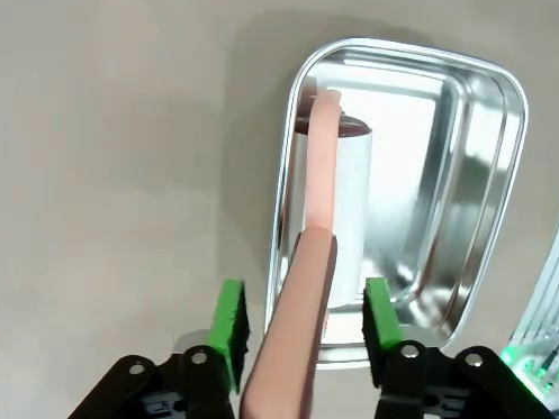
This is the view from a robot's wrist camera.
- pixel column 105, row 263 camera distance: 25.2 cm.
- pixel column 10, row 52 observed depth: 18.9 cm.
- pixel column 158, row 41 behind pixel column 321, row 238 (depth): 4.3 cm.
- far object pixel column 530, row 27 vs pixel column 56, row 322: Pixel column 56, row 322.
